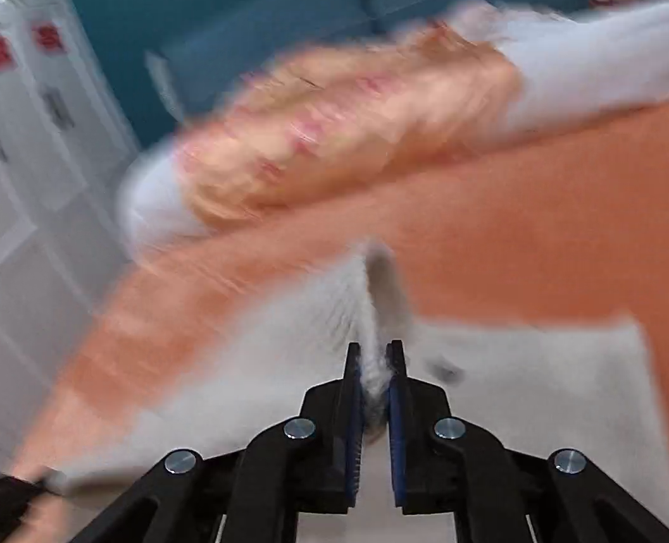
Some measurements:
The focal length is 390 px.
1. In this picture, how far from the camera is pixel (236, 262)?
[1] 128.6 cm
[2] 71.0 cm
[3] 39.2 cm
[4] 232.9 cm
2
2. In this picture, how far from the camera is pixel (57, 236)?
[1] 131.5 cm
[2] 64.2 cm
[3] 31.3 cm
1
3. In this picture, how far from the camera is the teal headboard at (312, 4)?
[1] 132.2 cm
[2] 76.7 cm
1
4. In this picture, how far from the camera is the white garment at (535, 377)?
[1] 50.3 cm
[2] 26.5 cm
2
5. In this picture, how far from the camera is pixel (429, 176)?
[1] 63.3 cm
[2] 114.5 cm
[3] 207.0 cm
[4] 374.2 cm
1
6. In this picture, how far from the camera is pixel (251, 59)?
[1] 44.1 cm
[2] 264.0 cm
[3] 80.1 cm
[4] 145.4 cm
4
